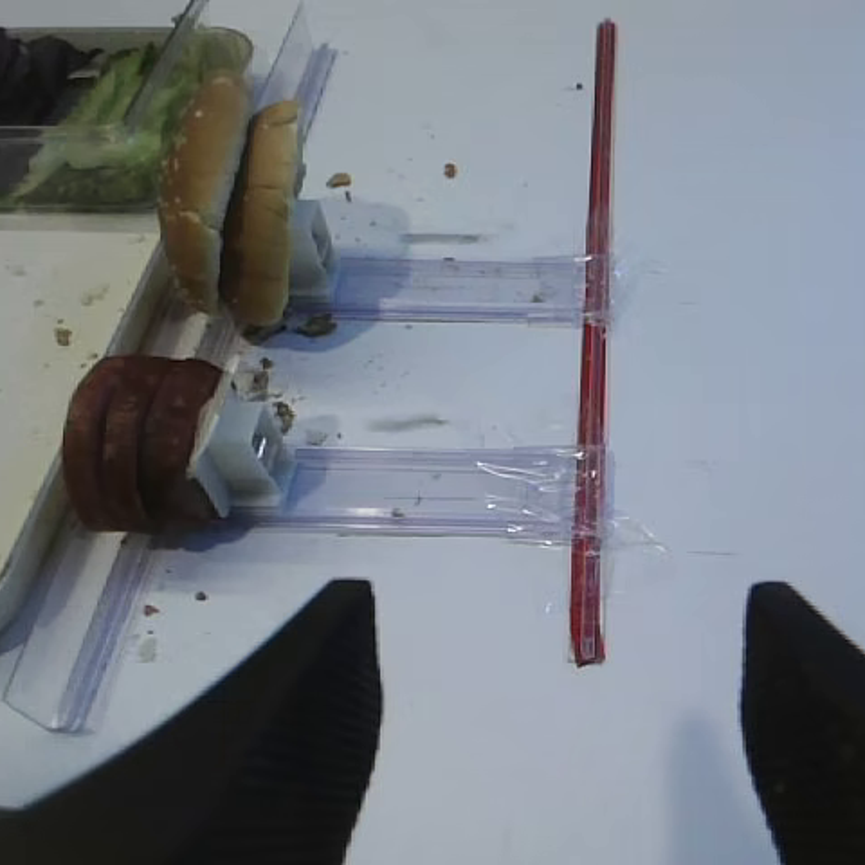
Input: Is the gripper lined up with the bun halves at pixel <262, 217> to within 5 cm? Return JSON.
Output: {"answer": false}
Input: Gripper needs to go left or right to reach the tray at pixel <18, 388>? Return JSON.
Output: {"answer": "left"}
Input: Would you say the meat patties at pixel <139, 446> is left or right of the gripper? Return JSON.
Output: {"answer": "left"}
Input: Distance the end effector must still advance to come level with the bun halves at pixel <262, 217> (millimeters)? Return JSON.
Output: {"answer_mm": 230}
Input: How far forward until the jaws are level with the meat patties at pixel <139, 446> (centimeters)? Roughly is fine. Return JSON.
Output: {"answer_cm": 16}
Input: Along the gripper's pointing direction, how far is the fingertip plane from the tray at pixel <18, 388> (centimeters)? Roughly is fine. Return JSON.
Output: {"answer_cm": 25}
